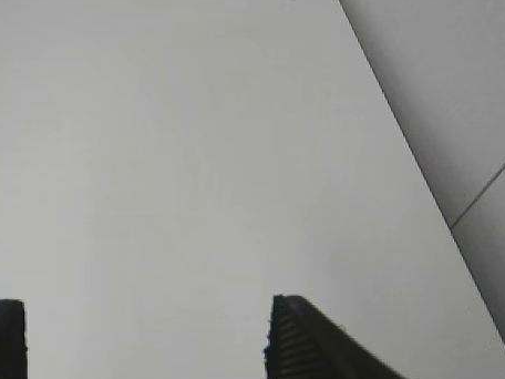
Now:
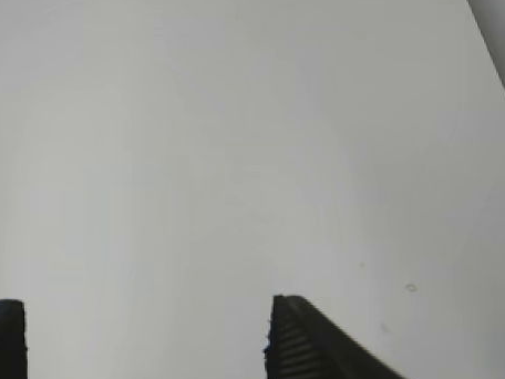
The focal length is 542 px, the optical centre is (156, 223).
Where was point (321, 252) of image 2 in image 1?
[259, 296]
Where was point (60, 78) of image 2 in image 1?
[14, 144]
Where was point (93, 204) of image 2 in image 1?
[44, 256]
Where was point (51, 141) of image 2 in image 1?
[4, 199]
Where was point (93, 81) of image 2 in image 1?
[46, 147]
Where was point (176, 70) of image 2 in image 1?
[123, 137]
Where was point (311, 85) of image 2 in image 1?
[245, 151]
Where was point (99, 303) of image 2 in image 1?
[48, 349]
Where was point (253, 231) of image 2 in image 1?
[195, 278]
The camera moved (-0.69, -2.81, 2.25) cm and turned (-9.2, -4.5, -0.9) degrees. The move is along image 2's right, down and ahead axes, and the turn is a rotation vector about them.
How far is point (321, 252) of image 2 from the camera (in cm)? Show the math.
Match in image 1: (259, 296)
Lens distortion: small
Corrected for the turn = (259, 296) rotated by (9.2, 4.5, 0.9) degrees = (302, 211)
Parallax in y = 211 - 252 = -41 px
Pixels from centre = 211 - 223 = -12 px
Depth = (focal length * move down - pixels from centre * move ahead) / parallax = (542 * (-2.81) - (-12) * 2.25) / (-41) = (-1523.02 - (-27)) / (-41) = -1496.02 / (-41) = 36.5 cm
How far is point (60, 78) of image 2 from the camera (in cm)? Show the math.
Match in image 1: (14, 144)
Lens distortion: small
Corrected for the turn = (14, 144) rotated by (9.2, 4.5, 0.9) degrees = (56, 52)
Parallax in y = 52 - 78 = -26 px
Pixels from centre = 52 - 223 = -171 px
Depth = (focal length * move down - pixels from centre * move ahead) / parallax = (542 * (-2.81) - (-171) * 2.25) / (-26) = (-1523.02 - (-384.75)) / (-26) = -1138.27 / (-26) = 43.8 cm
